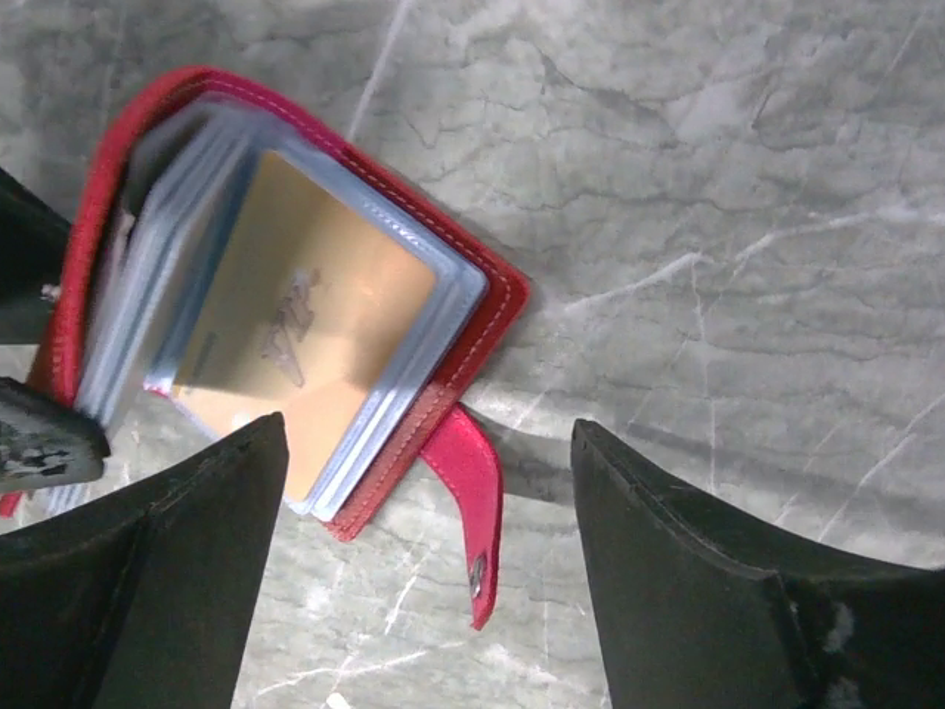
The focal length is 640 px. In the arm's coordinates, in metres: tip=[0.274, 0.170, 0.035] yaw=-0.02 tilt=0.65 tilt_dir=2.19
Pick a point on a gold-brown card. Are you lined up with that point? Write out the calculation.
Gold-brown card: at (319, 291)
Where the gripper would land, going straight down: (463, 395)
Offset right in the image ~ -0.037 m
Offset up in the image ~ 0.026 m
Image right, in the arm's axes = (cos(yaw), sin(yaw)) = (cos(-0.02), sin(-0.02)) = (1.000, -0.020)
Image up, in the arm's axes = (-sin(yaw), cos(yaw)) = (0.020, 1.000)
Move = offset right * image right + offset up * image up = -0.037 * (1.000, -0.020) + 0.026 * (0.020, 1.000) = (-0.036, 0.027) m
New position = tip + move = (0.274, 0.170) + (-0.036, 0.027) = (0.238, 0.197) m
Length of the move = sqrt((-0.036)**2 + 0.027**2) = 0.045 m
Lined up (within 0.02 m)? 0.045 >= 0.02, so no
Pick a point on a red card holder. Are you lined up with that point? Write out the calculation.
Red card holder: at (436, 435)
Where the gripper would land, going straight down: (463, 395)
Offset right in the image ~ -0.008 m
Offset up in the image ~ -0.014 m
Image right, in the arm's axes = (cos(yaw), sin(yaw)) = (cos(-0.02), sin(-0.02)) = (1.000, -0.020)
Image up, in the arm's axes = (-sin(yaw), cos(yaw)) = (0.020, 1.000)
Move = offset right * image right + offset up * image up = -0.008 * (1.000, -0.020) + (-0.014) * (0.020, 1.000) = (-0.008, -0.014) m
New position = tip + move = (0.274, 0.170) + (-0.008, -0.014) = (0.266, 0.156) m
Length of the move = sqrt((-0.008)**2 + (-0.014)**2) = 0.016 m
Lined up (within 0.02 m)? 0.016 < 0.02, so yes
